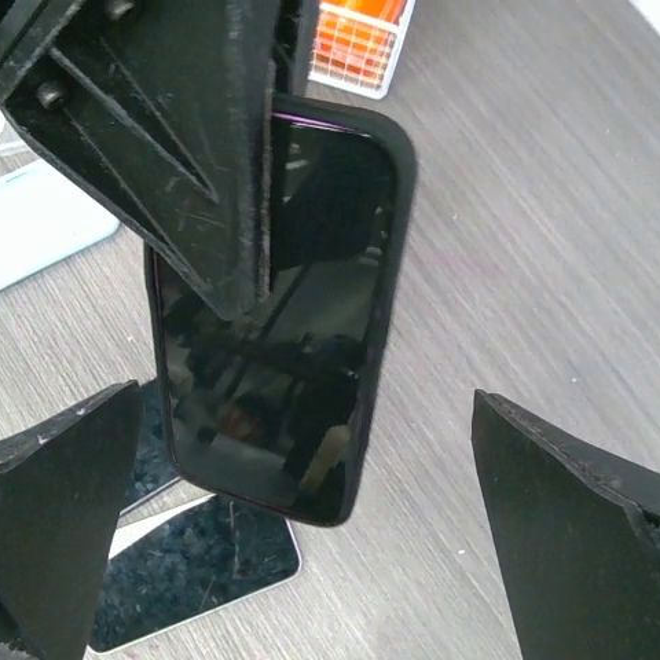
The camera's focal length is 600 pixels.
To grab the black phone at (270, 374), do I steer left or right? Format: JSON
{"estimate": "left"}
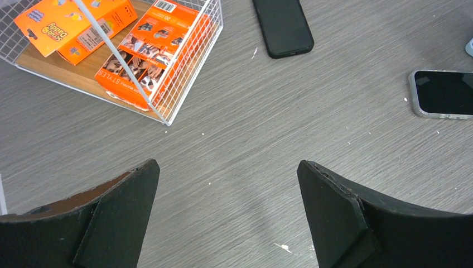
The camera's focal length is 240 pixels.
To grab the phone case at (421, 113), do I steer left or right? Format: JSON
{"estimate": "right"}
